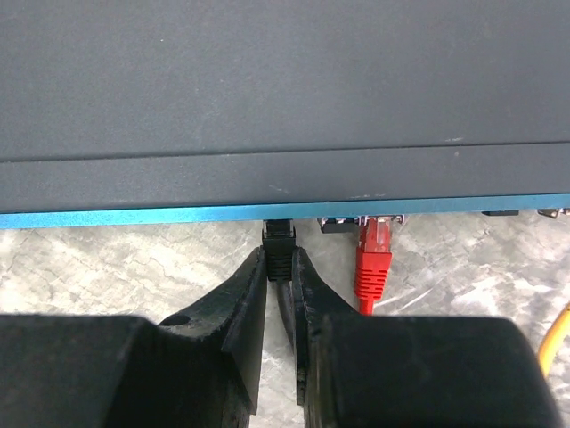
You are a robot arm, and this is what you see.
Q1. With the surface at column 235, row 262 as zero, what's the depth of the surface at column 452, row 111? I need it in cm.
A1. About -5.4 centimeters

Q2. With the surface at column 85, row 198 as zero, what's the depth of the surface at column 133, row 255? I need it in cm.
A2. About 4.9 centimeters

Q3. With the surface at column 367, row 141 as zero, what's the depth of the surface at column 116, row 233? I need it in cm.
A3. About 4.8 centimeters

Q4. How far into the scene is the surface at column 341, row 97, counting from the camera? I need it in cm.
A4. About 10.1 centimeters

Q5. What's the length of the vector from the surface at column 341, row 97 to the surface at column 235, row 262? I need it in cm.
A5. About 8.7 centimeters

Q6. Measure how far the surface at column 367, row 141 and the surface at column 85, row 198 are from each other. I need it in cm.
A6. About 8.7 centimeters

